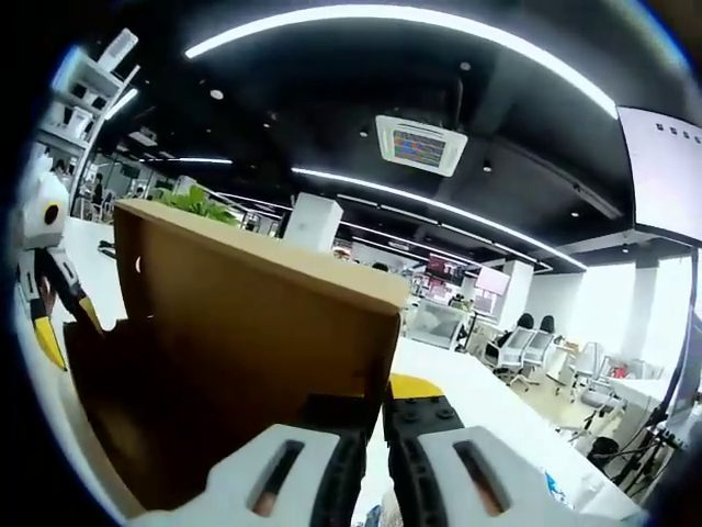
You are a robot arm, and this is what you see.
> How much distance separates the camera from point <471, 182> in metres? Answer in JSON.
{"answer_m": 3.07}
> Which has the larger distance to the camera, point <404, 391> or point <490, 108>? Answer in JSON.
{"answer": "point <490, 108>"}
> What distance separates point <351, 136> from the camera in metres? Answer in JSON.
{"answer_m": 2.78}
